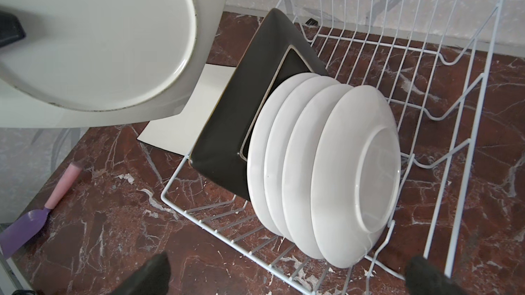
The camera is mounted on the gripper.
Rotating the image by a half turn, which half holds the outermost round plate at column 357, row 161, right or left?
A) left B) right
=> A
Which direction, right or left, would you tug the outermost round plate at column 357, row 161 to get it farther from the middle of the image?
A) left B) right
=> B
